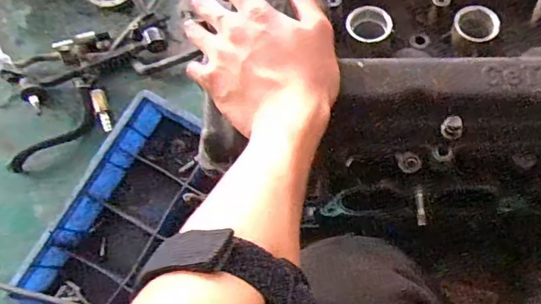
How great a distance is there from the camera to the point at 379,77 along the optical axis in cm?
37.0

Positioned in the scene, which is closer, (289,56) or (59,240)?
(289,56)

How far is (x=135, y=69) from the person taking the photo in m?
1.086

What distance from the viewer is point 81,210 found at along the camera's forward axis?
0.975 m

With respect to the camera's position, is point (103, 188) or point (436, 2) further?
point (103, 188)

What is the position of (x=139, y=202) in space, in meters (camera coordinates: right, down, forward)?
(-0.248, 0.104, 1.030)

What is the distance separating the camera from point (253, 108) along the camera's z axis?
0.354 m

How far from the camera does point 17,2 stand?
3.951 ft

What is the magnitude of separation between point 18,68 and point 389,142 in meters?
0.936

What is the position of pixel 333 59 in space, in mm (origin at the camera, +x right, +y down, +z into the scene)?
(48, -67, 358)

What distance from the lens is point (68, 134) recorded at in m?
1.079

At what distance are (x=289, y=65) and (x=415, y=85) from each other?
0.329 feet

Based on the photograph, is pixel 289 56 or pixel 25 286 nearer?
pixel 289 56

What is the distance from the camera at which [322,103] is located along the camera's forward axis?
0.335 metres

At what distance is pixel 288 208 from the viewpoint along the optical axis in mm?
242

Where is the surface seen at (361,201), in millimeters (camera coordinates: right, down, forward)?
(86, 46, 443)

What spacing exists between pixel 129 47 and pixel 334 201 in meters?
0.773

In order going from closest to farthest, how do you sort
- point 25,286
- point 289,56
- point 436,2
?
1. point 289,56
2. point 436,2
3. point 25,286

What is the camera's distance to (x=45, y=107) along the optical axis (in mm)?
1097

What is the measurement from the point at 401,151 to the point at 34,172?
34.24 inches

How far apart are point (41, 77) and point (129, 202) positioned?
31.4cm

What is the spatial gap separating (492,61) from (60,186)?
918 mm

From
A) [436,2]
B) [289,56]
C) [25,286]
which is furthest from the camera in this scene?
[25,286]
